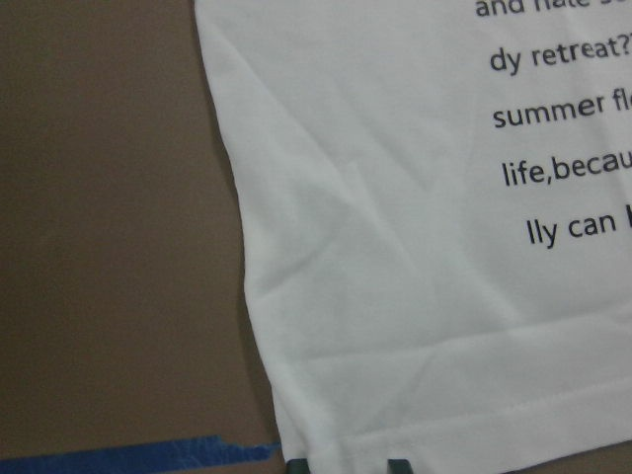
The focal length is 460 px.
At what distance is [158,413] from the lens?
0.152 m

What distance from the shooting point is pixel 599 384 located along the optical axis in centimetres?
16.6

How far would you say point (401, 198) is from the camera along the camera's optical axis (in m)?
0.168

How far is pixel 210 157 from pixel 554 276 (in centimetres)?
13.3

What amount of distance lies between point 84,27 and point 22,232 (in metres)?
0.077

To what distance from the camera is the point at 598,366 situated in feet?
0.546

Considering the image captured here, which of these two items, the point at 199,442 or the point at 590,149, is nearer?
the point at 199,442

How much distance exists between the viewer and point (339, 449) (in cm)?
15.4

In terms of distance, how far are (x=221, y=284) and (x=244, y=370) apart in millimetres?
30

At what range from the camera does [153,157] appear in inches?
6.39

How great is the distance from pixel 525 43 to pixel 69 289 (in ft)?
0.626

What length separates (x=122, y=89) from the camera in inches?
6.47

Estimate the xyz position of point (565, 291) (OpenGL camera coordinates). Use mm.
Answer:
(92, -19, -169)

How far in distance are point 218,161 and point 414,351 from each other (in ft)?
0.317

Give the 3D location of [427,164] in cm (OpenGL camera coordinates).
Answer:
(4.1, 2.8, -17.0)

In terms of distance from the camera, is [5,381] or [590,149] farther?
[590,149]

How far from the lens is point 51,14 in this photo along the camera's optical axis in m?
0.165

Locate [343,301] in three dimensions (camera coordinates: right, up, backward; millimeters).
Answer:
(9, -22, -161)

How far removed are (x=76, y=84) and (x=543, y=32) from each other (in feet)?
0.582

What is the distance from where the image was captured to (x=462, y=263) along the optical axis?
0.547ft
